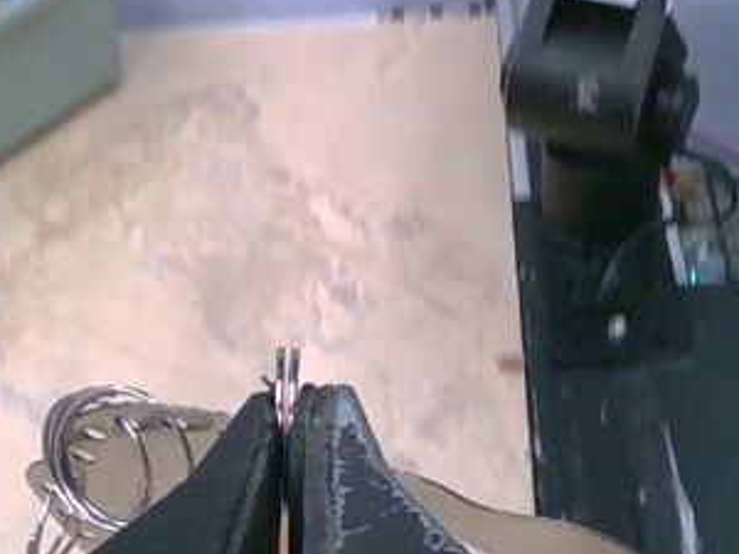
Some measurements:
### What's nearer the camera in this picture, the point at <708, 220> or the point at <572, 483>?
The point at <572, 483> is nearer the lens.

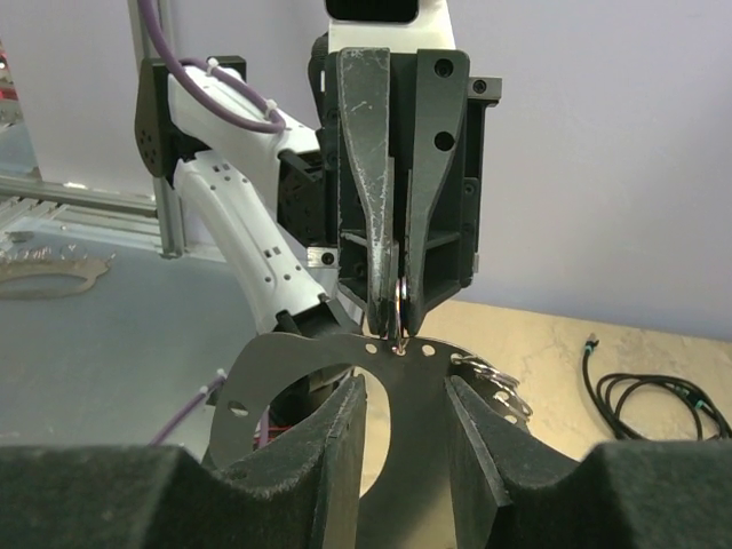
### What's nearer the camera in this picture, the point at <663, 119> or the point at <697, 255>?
The point at <663, 119> is nearer the lens.

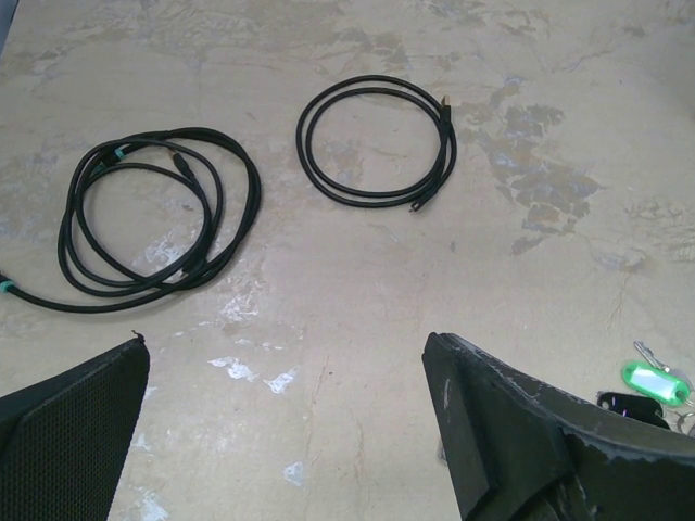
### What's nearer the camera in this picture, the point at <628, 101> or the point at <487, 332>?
The point at <487, 332> is nearer the lens.

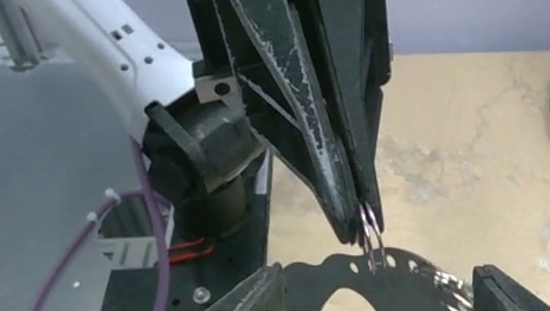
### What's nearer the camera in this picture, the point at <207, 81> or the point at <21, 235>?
The point at <207, 81> is nearer the lens.

